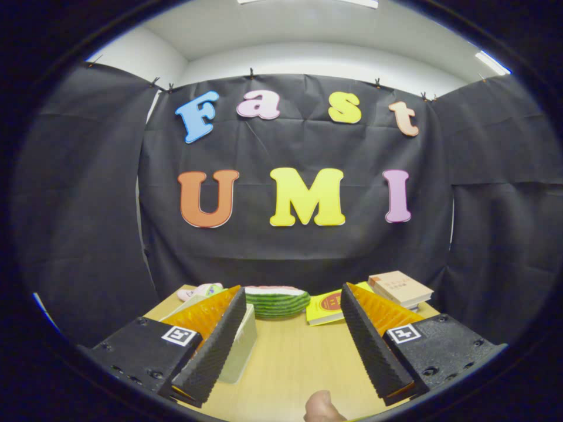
Compare the depth of the surface at column 275, row 300 and the surface at column 226, row 261. Which is farther?
the surface at column 226, row 261
Where along the depth axis is the surface at column 340, row 267, counting from the camera? A rough figure will do. Don't use digits.
eighty-nine centimetres
Say the depth of the surface at column 257, row 247. A rough figure will do. Don't use digits.
ninety-one centimetres
